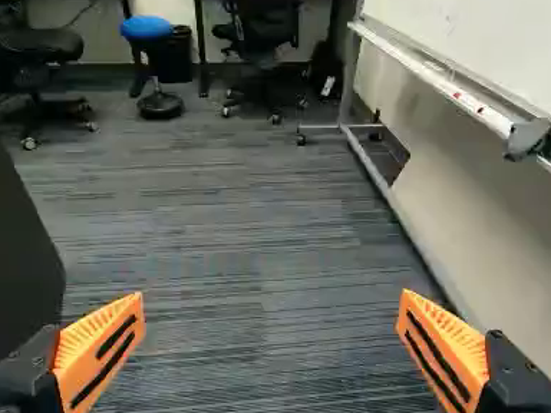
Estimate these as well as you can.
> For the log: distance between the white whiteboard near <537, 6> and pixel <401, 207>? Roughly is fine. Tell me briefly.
Approximately 0.9 metres.
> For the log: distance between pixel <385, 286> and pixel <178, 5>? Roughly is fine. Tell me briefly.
Approximately 2.8 metres.
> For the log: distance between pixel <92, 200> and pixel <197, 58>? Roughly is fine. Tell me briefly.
Approximately 2.1 metres.
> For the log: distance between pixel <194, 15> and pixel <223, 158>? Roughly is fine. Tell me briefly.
Approximately 1.7 metres.
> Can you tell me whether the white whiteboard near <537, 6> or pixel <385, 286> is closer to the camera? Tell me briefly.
It's the white whiteboard near <537, 6>.
